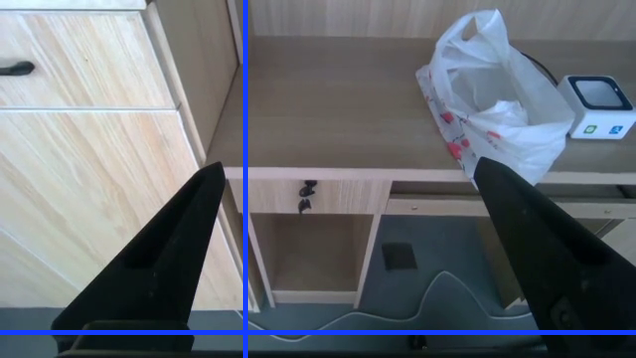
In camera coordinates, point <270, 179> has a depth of 55.9 centimetres.
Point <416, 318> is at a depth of 103.4 centimetres.
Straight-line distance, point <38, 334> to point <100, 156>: 85.2 centimetres.
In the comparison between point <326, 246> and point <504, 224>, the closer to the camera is point <504, 224>.
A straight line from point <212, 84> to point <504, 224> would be 55.0 centimetres long.
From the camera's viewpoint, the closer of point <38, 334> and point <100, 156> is point <100, 156>.
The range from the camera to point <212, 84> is 56.0 centimetres.
